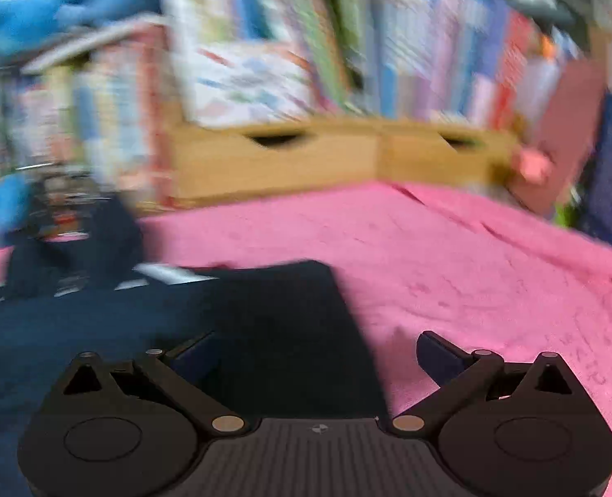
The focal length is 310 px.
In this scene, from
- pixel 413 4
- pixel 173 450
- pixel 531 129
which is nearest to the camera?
pixel 173 450

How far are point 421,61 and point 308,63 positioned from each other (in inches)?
5.55

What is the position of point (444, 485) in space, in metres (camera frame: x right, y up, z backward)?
(0.022, -0.038, -0.034)

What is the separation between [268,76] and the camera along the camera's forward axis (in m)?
0.291

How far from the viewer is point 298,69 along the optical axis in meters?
0.294

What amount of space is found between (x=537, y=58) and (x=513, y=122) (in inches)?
5.25

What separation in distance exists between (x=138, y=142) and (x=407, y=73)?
341mm

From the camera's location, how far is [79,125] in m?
0.296

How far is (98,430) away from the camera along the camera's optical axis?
44 millimetres

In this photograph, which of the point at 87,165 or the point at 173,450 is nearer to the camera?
the point at 173,450

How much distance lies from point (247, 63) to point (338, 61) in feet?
0.333

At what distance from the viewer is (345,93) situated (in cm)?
32.2

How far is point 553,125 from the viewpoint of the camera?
0.977 feet

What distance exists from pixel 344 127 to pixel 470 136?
0.546ft

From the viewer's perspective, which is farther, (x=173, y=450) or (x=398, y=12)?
(x=398, y=12)

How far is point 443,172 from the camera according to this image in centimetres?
34.9

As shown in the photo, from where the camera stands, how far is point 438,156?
34.5cm

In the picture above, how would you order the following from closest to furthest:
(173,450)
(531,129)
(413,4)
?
(173,450), (413,4), (531,129)

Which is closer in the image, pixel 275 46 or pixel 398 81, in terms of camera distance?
pixel 275 46

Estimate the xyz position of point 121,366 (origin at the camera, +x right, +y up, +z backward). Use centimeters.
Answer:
(-5.7, -3.5, -7.6)

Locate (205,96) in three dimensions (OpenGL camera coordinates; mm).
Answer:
(-111, 167, -296)

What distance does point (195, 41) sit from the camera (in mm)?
277

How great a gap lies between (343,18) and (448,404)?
391 mm
